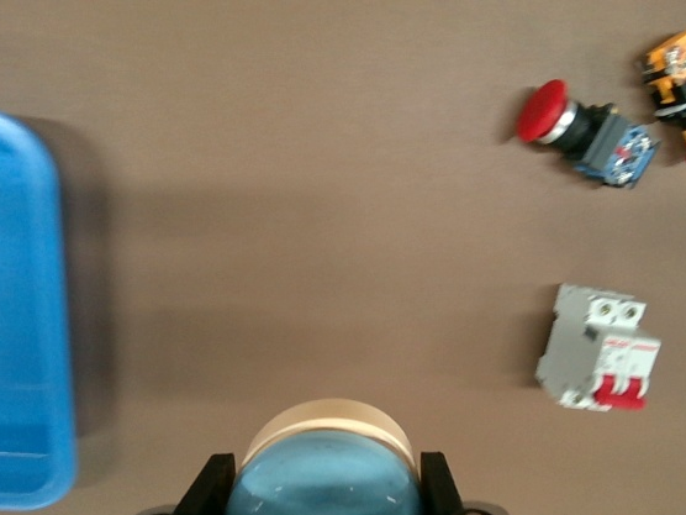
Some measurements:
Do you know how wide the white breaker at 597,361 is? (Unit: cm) 6
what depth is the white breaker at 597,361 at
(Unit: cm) 28
